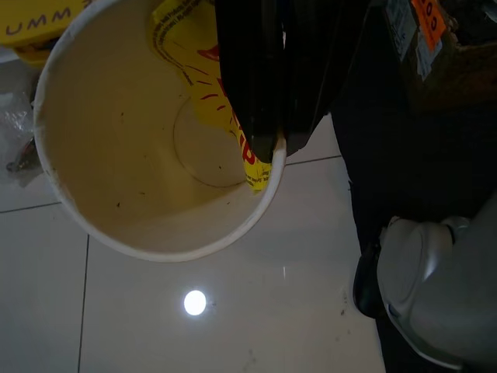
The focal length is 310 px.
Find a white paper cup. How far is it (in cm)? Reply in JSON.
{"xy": [137, 188], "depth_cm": 13.7}
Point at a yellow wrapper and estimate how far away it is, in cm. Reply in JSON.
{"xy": [182, 27], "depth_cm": 8.4}
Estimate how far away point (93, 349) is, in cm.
58.8
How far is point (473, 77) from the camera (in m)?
0.459
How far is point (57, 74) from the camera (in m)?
0.084
